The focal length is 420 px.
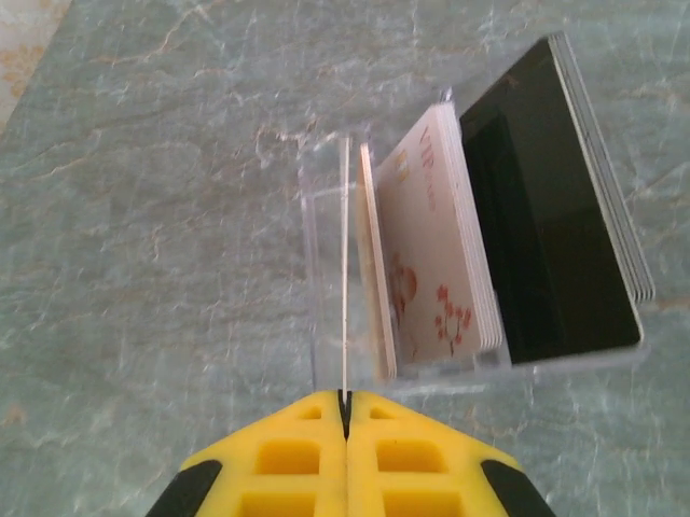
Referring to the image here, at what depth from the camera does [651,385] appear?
15.2 cm

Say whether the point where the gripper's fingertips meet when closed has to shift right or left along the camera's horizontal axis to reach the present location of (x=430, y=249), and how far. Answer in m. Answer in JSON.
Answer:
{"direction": "right", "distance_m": 0.028}

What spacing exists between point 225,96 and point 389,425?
0.255 m

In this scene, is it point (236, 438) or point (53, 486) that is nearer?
point (236, 438)

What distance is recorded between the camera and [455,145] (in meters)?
0.140

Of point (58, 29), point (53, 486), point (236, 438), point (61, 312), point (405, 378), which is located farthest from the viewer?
point (58, 29)

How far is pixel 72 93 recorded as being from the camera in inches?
13.31

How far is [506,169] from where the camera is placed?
0.455ft

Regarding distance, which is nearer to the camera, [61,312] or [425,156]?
[425,156]

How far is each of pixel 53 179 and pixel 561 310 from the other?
0.352 meters

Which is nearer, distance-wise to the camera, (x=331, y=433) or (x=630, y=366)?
(x=331, y=433)

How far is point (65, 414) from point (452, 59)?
298mm

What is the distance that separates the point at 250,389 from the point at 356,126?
0.148 meters

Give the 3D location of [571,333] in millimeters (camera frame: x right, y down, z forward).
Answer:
(60, 21, 113)

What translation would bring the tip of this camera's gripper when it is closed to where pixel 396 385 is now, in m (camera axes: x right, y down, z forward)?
(0.020, 0.022, 0.090)

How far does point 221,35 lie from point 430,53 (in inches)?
6.11

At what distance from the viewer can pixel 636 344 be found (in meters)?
0.098

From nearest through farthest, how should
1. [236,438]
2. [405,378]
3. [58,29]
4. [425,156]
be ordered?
[236,438]
[425,156]
[405,378]
[58,29]

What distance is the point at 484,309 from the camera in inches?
4.83

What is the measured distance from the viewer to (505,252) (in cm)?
13.8

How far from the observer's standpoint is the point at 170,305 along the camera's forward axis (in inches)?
9.47

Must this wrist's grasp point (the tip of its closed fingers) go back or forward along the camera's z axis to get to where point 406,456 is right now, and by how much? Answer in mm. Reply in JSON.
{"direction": "back", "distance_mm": 23}

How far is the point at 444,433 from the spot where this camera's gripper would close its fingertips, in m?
0.028

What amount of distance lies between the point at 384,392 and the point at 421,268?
6.6 centimetres

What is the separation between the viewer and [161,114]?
11.45 inches

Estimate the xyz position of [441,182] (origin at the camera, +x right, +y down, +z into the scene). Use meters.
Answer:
(0.031, -0.024, 0.141)

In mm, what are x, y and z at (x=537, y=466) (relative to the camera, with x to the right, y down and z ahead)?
(71, 80, 157)
